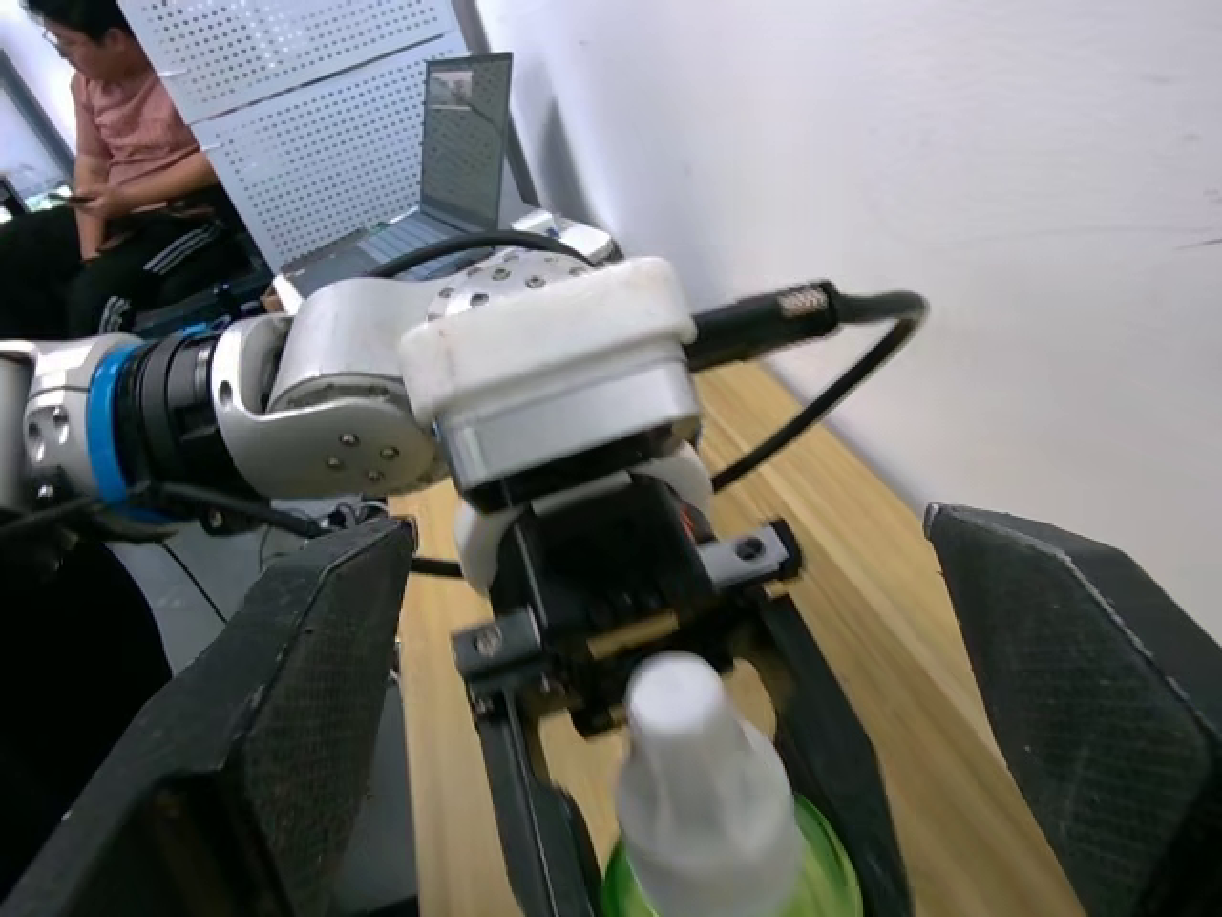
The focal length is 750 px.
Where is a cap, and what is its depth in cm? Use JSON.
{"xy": [695, 763], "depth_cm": 10.1}
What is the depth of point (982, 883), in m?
0.27
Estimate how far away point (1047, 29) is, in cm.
21.8
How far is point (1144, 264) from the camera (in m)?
0.22
